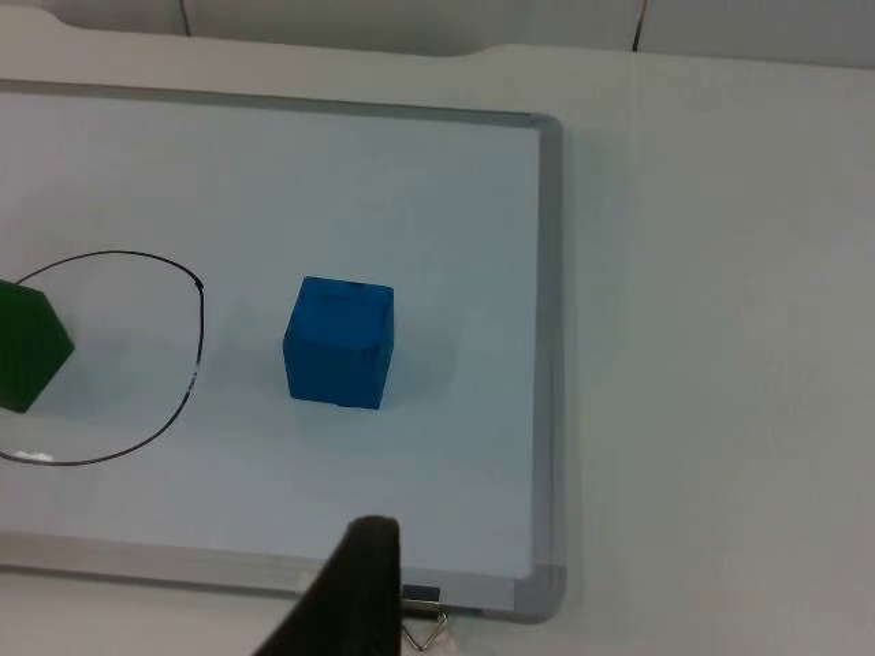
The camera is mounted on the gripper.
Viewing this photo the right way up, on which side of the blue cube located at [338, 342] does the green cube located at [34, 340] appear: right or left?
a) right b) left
b
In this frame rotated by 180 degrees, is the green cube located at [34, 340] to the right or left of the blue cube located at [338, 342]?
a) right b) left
a
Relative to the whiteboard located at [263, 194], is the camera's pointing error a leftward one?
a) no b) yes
a
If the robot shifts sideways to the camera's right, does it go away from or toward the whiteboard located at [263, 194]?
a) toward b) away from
b
